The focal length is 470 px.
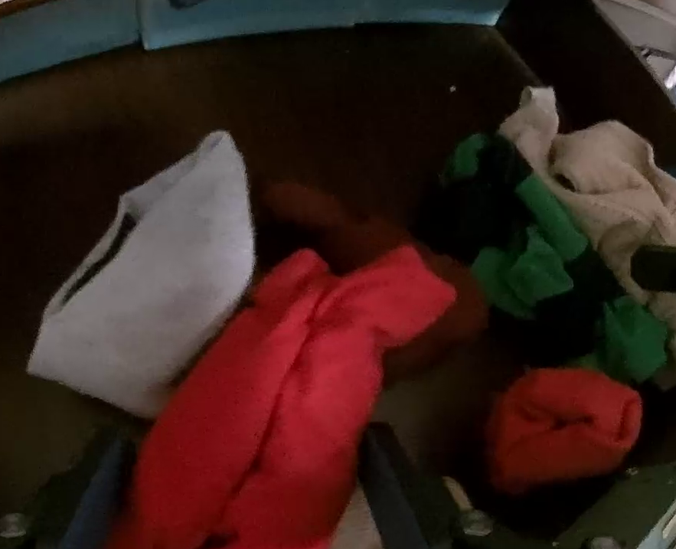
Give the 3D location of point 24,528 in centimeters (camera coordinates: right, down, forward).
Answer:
(-5.3, 4.5, 6.0)

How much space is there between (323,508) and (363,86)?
8.29 inches

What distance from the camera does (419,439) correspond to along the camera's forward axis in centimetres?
16.6

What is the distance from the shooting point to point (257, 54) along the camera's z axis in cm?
22.9

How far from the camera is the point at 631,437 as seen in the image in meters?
0.126

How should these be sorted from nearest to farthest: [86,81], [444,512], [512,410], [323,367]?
1. [444,512]
2. [323,367]
3. [512,410]
4. [86,81]

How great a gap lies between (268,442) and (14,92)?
0.209m

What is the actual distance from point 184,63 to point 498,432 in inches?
8.54

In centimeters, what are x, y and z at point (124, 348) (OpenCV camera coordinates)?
(-5.4, 1.8, 10.9)

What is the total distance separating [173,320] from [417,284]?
6.2cm

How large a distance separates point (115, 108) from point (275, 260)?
10.7 centimetres

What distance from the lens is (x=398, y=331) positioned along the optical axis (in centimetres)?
11.3

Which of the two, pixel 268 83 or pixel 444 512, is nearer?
pixel 444 512

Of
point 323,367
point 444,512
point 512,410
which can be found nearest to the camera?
point 444,512

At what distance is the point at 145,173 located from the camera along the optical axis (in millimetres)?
181

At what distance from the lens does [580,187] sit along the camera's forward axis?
0.181 meters

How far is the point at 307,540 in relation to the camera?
92 mm

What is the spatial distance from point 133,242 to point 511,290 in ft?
0.453

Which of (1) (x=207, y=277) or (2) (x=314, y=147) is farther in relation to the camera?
(2) (x=314, y=147)

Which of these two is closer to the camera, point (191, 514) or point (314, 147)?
point (191, 514)

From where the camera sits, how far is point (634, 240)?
171mm

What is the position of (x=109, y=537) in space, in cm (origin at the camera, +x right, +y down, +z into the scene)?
(-5.0, 6.0, 8.5)

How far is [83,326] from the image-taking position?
0.347 feet
